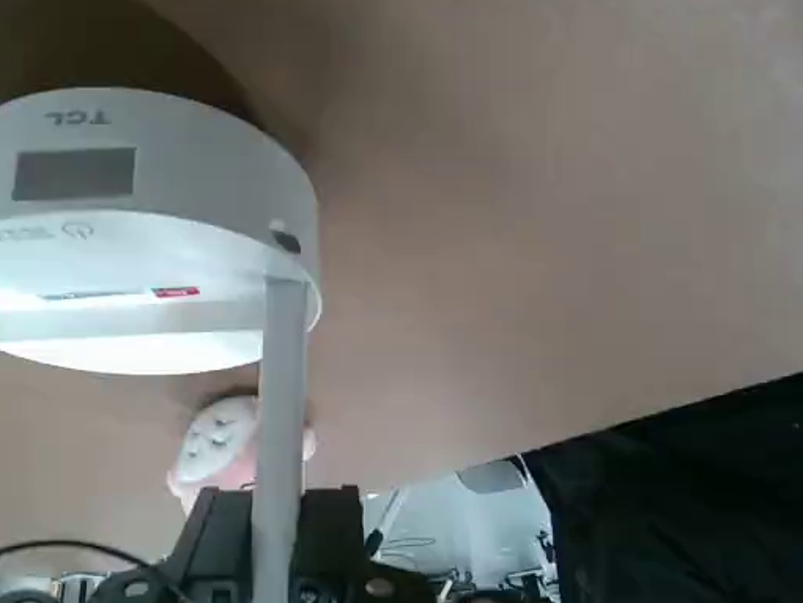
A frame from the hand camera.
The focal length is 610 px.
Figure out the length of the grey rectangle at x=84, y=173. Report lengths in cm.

2.7cm

